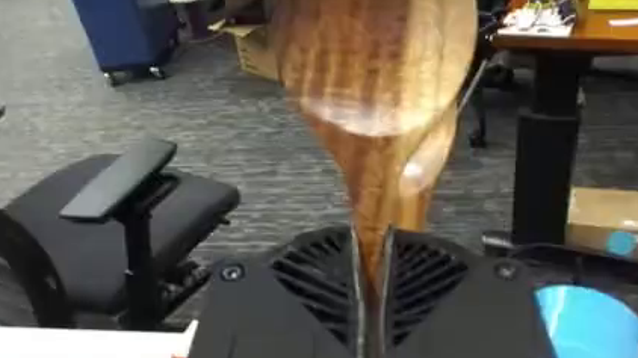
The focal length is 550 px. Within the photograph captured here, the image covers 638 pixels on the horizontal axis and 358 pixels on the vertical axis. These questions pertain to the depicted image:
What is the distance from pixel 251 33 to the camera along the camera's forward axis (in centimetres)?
312.2

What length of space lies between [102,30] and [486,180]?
7.365 feet

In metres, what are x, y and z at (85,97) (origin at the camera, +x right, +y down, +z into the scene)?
(-1.286, -0.452, 3.191)

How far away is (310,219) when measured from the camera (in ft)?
6.74

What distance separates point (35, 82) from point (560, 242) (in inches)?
124.06

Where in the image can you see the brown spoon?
[374, 55]

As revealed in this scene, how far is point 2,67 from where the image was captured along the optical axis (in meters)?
3.73

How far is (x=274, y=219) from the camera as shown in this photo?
6.820ft

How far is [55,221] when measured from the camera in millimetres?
1314

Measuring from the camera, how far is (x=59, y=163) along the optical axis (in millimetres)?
2612

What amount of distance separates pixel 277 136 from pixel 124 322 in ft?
5.17

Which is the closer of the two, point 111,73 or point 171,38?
point 111,73

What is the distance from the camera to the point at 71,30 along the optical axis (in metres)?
4.21

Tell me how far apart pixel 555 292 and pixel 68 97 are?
10.855ft

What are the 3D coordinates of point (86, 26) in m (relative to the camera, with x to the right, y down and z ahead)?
(-1.251, -0.829, 3.124)

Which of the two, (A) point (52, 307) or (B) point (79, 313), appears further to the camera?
(B) point (79, 313)

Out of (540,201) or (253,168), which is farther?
(253,168)

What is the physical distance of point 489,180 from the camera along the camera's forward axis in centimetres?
212.1
